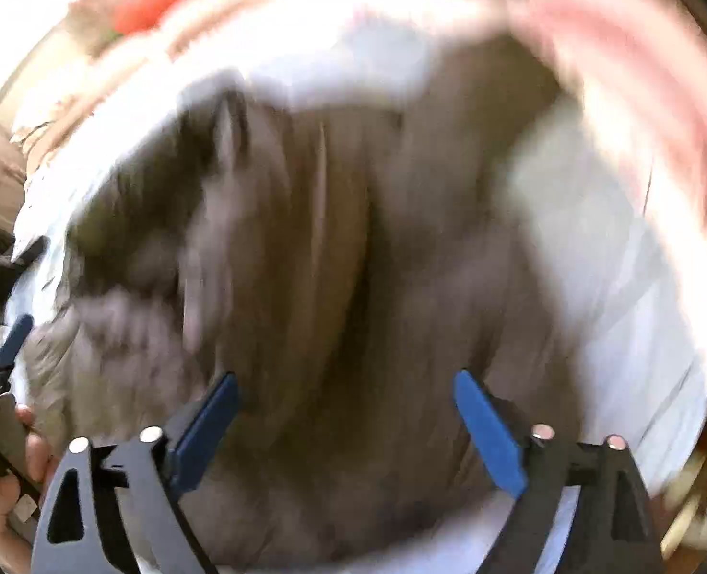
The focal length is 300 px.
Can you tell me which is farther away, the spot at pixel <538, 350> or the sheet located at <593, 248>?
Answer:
The sheet located at <593, 248> is the more distant one.
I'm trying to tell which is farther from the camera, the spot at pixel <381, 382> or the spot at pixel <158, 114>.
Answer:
The spot at pixel <158, 114> is deeper.
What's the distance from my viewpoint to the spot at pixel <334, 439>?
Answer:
20.4 cm from the camera.
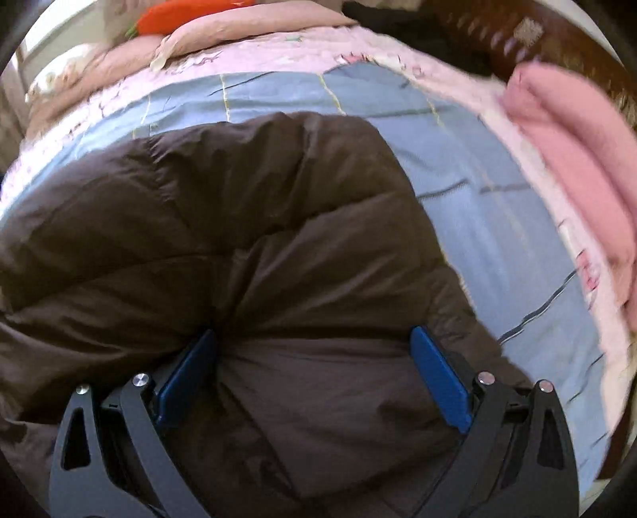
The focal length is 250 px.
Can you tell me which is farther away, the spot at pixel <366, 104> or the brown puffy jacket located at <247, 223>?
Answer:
The spot at pixel <366, 104> is the more distant one.
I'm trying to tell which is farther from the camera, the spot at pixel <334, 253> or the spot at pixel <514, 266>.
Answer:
The spot at pixel <514, 266> is deeper.
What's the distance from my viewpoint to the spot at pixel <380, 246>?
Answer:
11.2 cm from the camera.
